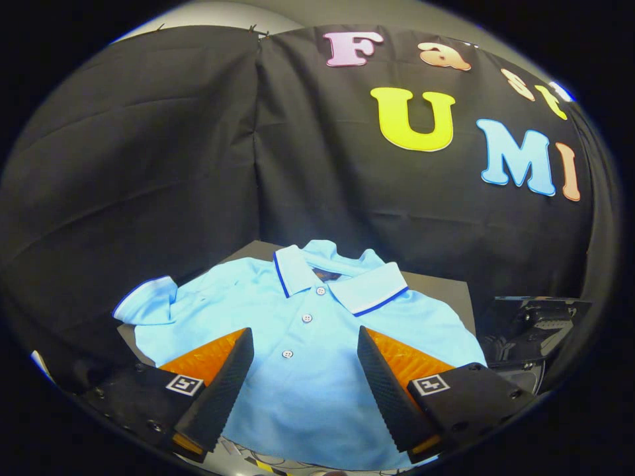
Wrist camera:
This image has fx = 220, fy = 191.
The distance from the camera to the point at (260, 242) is 15.9 in.
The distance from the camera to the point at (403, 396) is 2.3 in.
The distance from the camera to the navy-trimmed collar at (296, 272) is 9.9 in.
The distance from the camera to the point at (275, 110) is 28.3 in.
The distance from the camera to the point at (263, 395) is 4.3 in.
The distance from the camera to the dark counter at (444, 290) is 9.9 in.
